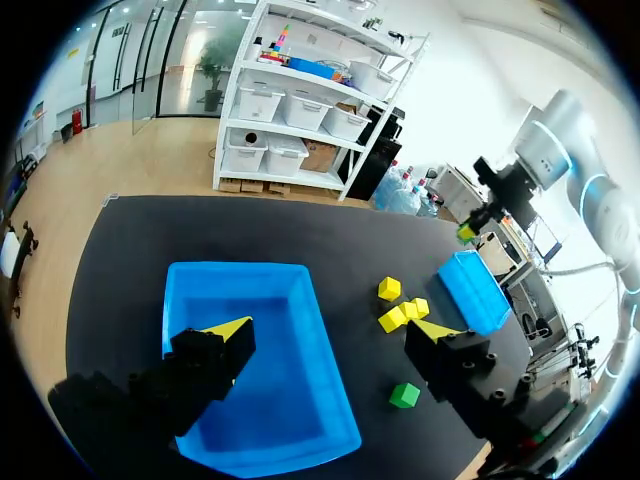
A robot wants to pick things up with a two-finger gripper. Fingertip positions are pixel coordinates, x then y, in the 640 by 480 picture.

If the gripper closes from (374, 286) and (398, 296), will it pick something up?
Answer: Yes

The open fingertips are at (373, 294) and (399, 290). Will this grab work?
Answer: Yes

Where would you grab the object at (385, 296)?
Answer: [[381, 279], [390, 303]]

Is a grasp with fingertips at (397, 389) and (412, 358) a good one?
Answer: No

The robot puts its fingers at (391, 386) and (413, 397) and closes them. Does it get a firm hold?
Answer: Yes

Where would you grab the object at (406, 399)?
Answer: [[384, 385], [415, 407]]

